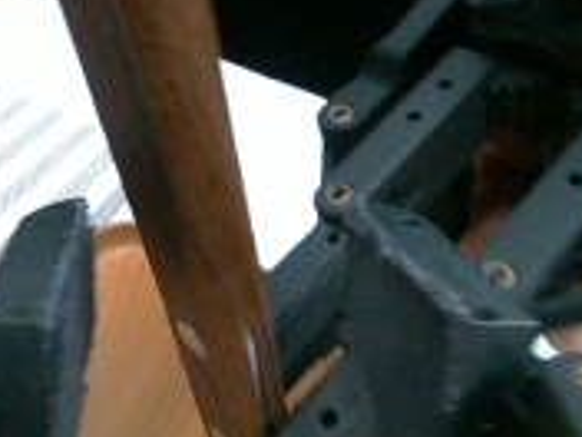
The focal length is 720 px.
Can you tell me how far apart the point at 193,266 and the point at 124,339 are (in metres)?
0.199

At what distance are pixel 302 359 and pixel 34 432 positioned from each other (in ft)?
0.246

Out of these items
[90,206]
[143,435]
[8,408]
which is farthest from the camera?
[90,206]

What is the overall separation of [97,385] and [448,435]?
8.52 inches

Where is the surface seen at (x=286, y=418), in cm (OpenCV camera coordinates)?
(-0.1, 3.5, 12.7)

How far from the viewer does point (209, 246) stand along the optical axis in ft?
0.338

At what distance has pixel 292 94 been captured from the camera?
0.498 meters

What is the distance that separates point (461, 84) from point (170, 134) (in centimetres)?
9.3

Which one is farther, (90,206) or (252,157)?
(252,157)

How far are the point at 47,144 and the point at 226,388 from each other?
300 mm

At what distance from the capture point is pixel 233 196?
0.102 m

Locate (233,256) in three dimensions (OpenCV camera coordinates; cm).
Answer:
(-0.9, 0.6, 10.6)

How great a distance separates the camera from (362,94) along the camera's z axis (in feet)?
0.556

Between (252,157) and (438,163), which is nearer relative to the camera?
(438,163)

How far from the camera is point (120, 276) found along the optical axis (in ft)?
1.042

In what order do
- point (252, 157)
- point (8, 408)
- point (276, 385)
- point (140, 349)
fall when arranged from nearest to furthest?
point (8, 408), point (276, 385), point (140, 349), point (252, 157)

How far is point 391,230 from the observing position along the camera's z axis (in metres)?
0.095

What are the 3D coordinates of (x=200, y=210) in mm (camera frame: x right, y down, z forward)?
(-13, -1, 100)

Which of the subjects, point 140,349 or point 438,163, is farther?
point 140,349

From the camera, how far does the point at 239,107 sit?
18.35 inches

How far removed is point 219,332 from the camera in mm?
112

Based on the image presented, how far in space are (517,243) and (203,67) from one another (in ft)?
0.255

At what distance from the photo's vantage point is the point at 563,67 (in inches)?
6.23
